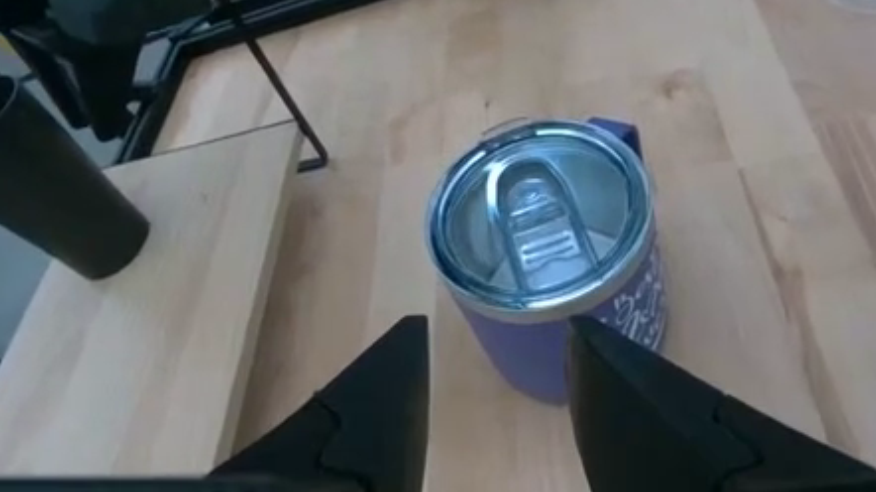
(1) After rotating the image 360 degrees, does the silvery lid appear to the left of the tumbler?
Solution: no
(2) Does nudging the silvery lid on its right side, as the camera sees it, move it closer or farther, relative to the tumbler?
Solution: closer
